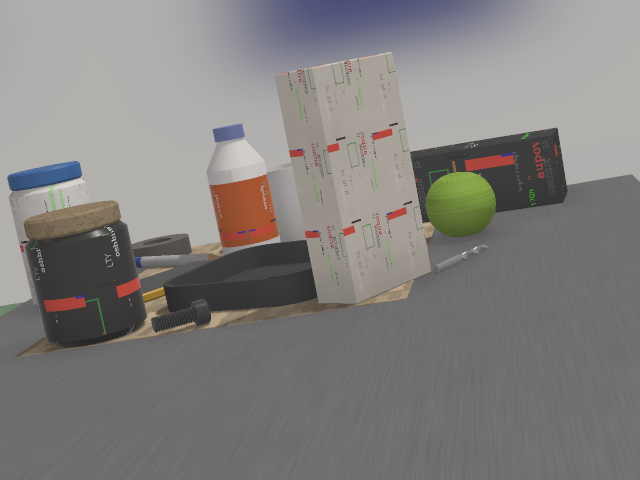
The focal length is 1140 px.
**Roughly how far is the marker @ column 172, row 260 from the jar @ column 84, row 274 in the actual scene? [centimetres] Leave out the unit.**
30.9

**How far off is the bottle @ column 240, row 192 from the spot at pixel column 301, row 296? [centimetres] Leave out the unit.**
25.9

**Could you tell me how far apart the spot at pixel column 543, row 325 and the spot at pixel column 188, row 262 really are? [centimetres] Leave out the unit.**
53.8

